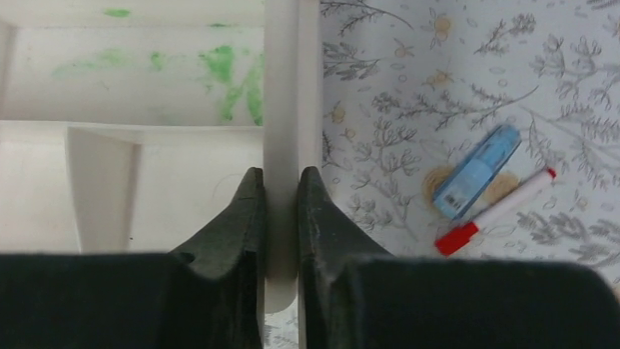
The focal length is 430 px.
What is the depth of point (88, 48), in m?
0.211
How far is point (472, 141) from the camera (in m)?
0.346
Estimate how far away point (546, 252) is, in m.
0.322
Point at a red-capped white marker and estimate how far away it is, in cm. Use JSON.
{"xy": [452, 241], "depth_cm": 32.9}
